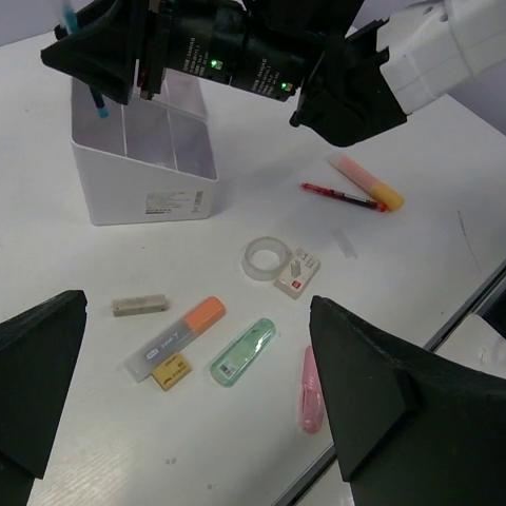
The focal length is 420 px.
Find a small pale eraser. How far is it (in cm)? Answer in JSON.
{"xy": [302, 268], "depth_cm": 46.9}
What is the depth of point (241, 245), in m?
0.493
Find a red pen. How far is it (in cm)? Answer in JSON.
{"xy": [325, 192], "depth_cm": 54.5}
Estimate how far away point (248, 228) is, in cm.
50.6
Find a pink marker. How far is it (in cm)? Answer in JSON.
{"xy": [311, 389], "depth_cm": 40.6}
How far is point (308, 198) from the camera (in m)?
0.542
